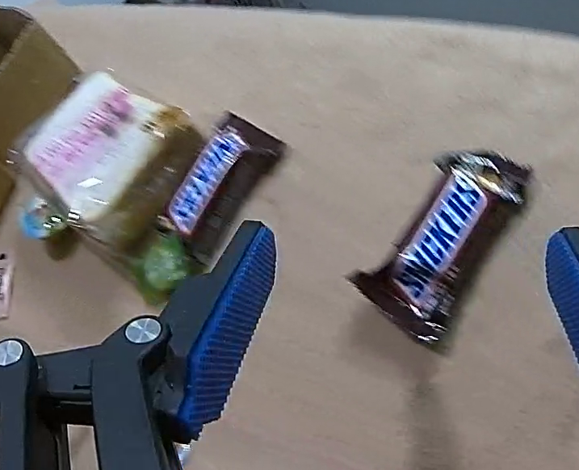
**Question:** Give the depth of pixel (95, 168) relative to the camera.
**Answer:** 9.9 inches

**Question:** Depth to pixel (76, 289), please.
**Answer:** 11.1 inches

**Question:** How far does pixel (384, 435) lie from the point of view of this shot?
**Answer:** 7.3 inches

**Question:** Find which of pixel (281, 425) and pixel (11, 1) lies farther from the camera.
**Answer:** Pixel (11, 1)

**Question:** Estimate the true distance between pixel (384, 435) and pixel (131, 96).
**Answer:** 8.6 inches

